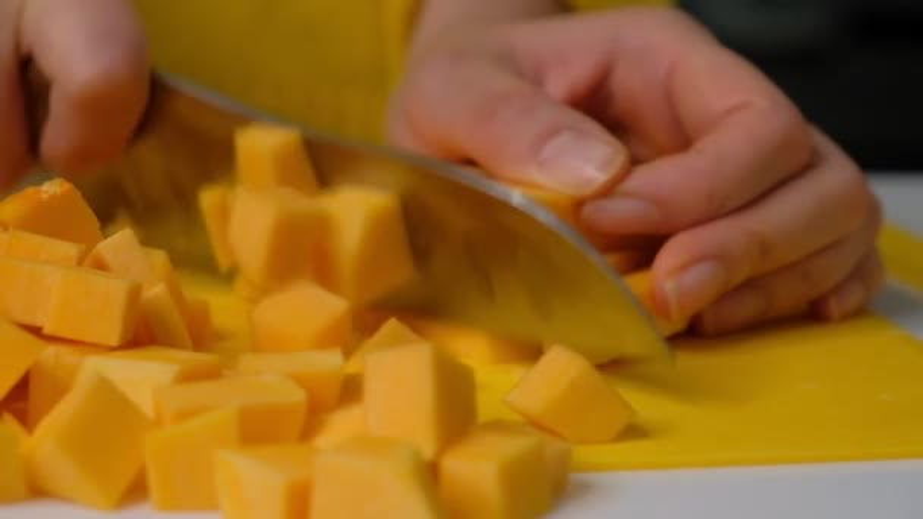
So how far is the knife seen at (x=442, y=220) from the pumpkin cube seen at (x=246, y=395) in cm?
10.0 cm

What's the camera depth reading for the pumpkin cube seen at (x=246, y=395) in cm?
44.1 cm

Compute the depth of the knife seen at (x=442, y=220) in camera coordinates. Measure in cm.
52.2 cm

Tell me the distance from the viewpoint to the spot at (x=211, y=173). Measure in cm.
55.6 cm

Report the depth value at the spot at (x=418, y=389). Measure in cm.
43.1 cm

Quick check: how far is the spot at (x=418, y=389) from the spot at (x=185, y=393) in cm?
5.2 cm

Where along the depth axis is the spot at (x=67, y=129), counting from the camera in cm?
54.0 cm

